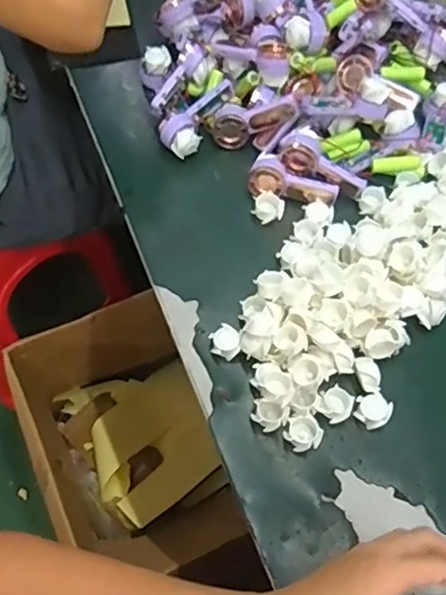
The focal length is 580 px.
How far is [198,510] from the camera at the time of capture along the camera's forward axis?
978mm

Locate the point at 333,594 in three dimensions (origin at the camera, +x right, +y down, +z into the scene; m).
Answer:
(0.070, 0.188, 0.338)

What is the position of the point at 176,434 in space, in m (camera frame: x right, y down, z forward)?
(-0.092, 0.280, 1.123)

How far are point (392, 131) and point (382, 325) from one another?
23.0 centimetres

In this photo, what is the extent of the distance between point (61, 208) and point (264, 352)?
49.4cm

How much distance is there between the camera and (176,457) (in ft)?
3.59

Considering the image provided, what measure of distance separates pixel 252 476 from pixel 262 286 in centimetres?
17.8

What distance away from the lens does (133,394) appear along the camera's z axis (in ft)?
4.02

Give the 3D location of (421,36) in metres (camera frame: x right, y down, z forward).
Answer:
(0.214, -0.272, 0.666)

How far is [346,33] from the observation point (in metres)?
0.66

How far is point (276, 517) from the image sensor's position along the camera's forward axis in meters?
0.47

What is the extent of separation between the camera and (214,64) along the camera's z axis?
0.69m

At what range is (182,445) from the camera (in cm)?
110.5

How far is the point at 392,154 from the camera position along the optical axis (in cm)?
64.4

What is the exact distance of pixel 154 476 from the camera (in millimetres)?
1072

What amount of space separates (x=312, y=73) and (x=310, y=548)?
0.48 metres
